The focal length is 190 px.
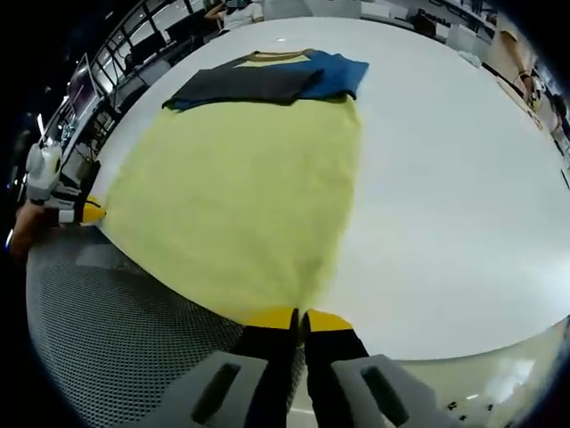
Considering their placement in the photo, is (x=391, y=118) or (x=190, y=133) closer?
(x=391, y=118)

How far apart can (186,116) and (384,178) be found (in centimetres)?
28.2

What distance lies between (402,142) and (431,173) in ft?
0.14

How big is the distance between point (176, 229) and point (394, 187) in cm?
19.7

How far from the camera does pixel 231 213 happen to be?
0.486 ft

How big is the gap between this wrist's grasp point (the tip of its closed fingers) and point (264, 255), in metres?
0.05

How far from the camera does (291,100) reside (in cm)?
19.0

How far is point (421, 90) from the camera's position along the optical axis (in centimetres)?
18.4

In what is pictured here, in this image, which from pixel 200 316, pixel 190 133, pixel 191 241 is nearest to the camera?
pixel 200 316

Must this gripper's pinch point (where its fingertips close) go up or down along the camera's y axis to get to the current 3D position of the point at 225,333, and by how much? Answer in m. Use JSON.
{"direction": "down", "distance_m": 0.025}

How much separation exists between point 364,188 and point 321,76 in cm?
18.4

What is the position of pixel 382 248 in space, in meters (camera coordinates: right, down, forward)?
(0.063, 0.018, 0.124)

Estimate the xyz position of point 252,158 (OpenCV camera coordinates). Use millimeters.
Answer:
(-40, -60, 165)

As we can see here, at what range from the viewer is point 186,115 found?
0.716 ft

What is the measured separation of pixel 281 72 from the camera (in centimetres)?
21.6

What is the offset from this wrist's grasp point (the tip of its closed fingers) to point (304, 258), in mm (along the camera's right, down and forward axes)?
(-5, -31, 1)

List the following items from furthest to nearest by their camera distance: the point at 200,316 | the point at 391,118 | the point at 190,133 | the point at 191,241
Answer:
the point at 190,133 > the point at 391,118 > the point at 191,241 > the point at 200,316

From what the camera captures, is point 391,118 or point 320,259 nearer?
point 320,259

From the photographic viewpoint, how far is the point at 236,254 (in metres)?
0.14

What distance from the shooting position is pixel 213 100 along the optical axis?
21.9 centimetres

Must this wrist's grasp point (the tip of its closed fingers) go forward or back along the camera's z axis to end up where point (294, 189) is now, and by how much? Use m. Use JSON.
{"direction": "forward", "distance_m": 0.020}

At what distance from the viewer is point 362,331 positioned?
107mm

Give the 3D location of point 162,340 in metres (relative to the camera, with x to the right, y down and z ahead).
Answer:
(-0.111, 0.098, 0.104)

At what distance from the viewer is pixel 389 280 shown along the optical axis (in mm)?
116

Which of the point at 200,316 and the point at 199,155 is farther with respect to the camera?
the point at 199,155

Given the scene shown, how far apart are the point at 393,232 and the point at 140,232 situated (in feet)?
0.83

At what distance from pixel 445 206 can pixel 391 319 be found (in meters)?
0.11
